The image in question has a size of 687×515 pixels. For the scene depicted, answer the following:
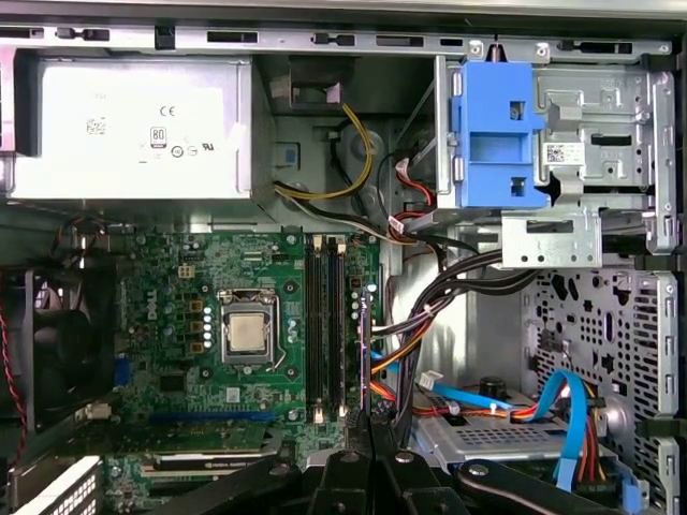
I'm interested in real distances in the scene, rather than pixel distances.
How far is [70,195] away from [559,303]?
14.45 inches

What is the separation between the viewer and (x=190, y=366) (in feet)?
1.222

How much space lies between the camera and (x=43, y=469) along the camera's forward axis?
28.8 cm

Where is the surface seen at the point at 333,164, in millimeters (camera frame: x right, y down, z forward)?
(-10, -90, 393)

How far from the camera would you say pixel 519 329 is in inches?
16.22

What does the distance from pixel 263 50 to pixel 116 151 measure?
9.9 cm

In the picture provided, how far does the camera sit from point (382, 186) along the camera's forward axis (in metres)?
0.396

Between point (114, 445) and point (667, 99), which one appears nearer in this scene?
point (667, 99)

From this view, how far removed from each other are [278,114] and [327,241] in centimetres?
12.6

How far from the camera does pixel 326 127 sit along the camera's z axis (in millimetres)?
393

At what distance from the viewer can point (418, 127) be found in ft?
1.058

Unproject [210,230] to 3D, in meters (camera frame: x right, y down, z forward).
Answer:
(-0.119, -0.029, 0.380)

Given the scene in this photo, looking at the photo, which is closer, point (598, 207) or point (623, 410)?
point (598, 207)

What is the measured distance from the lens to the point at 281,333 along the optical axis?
378 mm

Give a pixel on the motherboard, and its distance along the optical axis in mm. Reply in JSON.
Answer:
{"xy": [193, 268], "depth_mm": 374}

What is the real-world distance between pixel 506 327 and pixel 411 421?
0.486ft

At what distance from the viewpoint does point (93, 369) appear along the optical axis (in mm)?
303

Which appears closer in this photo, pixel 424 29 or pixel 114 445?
pixel 424 29
